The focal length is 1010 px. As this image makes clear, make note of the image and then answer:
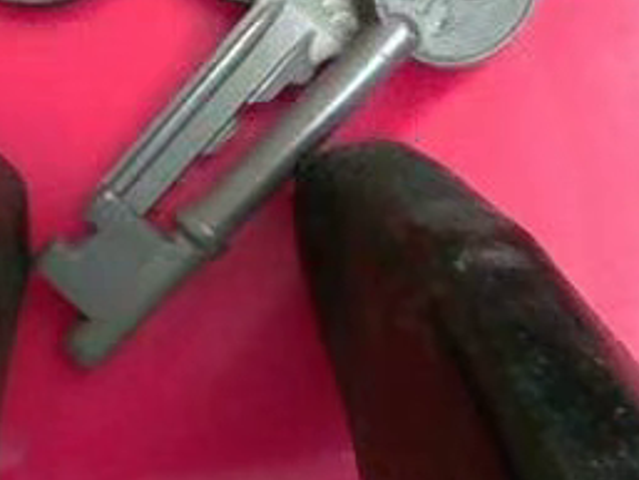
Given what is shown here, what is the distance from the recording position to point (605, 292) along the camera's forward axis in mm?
112

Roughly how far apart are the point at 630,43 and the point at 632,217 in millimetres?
19

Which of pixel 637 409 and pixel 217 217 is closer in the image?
pixel 637 409

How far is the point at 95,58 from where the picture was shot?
0.105 metres

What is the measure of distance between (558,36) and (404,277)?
1.69 inches

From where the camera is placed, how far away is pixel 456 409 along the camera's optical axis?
69 mm

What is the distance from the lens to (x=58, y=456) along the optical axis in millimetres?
104

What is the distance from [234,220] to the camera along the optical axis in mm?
99

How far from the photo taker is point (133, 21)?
4.15 inches

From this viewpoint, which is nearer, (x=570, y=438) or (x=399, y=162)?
(x=570, y=438)

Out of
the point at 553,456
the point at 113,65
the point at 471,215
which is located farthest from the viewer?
the point at 113,65

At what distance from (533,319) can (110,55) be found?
0.056 m

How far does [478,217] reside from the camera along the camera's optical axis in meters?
0.084

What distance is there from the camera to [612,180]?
0.113m

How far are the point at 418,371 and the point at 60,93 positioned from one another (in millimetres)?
52

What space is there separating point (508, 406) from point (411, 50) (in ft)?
0.145

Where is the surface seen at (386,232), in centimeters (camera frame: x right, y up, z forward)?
(0.5, 0.1, 8.7)

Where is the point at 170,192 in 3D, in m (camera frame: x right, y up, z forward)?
(-0.015, 0.005, 0.100)

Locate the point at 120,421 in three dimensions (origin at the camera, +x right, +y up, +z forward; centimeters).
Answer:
(-2.1, -1.9, 10.5)

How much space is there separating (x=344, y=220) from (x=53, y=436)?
0.039 m

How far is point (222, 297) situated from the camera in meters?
0.106

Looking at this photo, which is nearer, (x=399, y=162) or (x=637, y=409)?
(x=637, y=409)

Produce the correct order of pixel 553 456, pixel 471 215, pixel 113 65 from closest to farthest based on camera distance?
1. pixel 553 456
2. pixel 471 215
3. pixel 113 65
